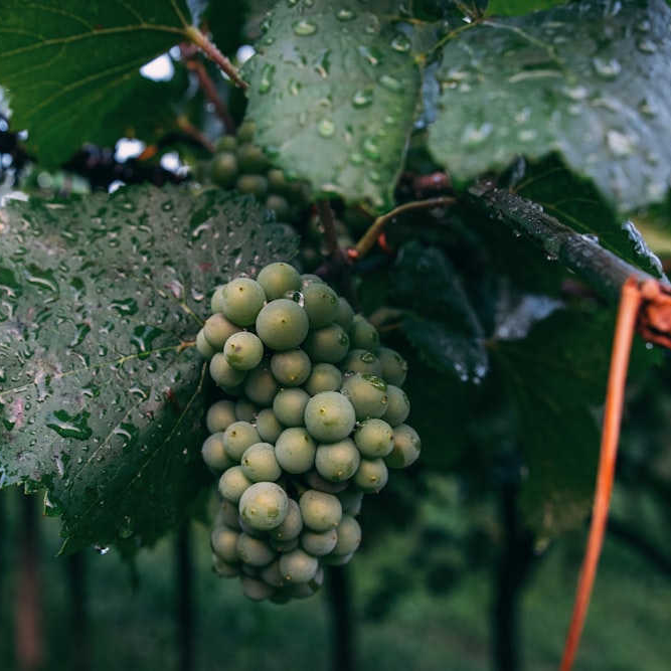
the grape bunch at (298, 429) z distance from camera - 26.6cm
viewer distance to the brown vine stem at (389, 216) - 29.9cm
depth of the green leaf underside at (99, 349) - 27.3cm
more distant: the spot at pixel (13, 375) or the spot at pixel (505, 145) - the spot at pixel (13, 375)
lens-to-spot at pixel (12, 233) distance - 28.9cm
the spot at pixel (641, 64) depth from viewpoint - 21.8cm
